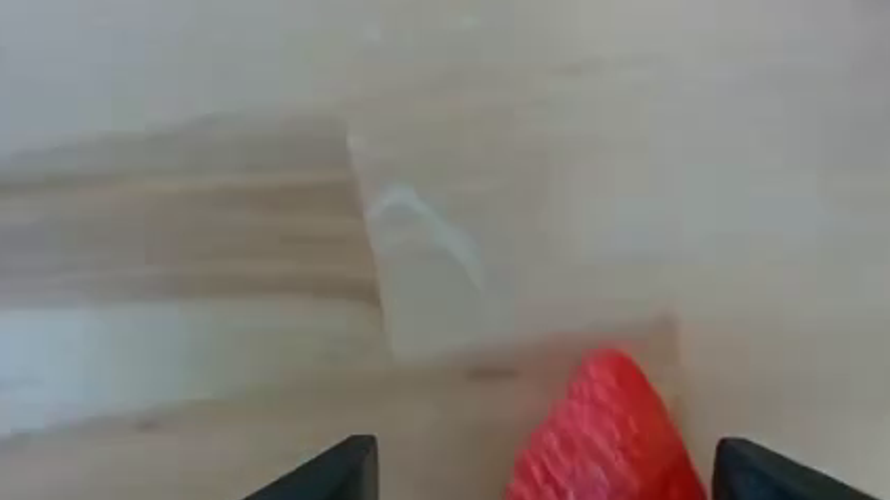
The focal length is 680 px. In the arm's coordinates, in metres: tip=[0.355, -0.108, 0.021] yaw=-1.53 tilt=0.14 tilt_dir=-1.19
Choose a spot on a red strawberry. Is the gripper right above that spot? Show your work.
Red strawberry: at (603, 498)
Where the gripper would land: (549, 465)
Offset right in the image ≈ 0.007 m
Offset up in the image ≈ -0.002 m
Image right, in the arm's axes = (cos(yaw), sin(yaw)) = (cos(-1.53), sin(-1.53)) = (0.041, -0.999)
Image up, in the arm's axes = (-sin(yaw), cos(yaw)) = (0.999, 0.041)
Move = offset right * image right + offset up * image up = 0.007 * (0.041, -0.999) + (-0.002) * (0.999, 0.041) = (-0.002, -0.007) m
New position = tip + move = (0.355, -0.108) + (-0.002, -0.007) = (0.353, -0.115) m
Distance to move = sqrt((-0.002)^2 + (-0.007)^2) = 0.007 m
Lined up (within 0.02 m)? 0.007 < 0.02, so yes
